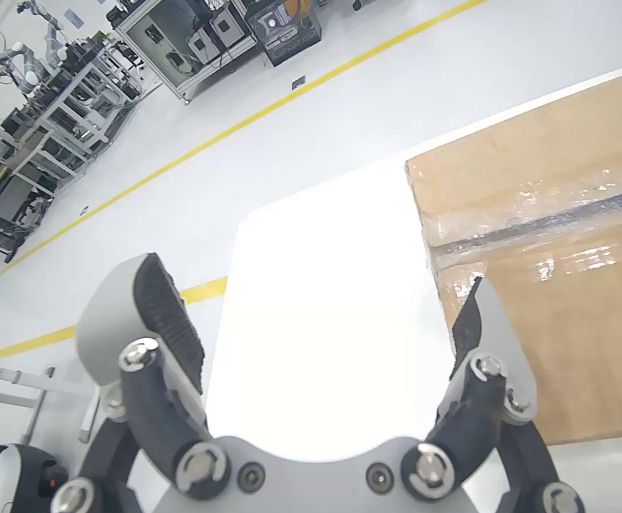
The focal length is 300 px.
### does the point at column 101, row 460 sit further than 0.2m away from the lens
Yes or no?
no

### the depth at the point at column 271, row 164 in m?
1.88m

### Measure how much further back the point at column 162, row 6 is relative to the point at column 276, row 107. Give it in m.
0.62m

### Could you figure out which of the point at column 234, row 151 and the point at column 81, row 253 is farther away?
the point at column 81, row 253

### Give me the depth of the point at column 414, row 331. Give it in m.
0.37m

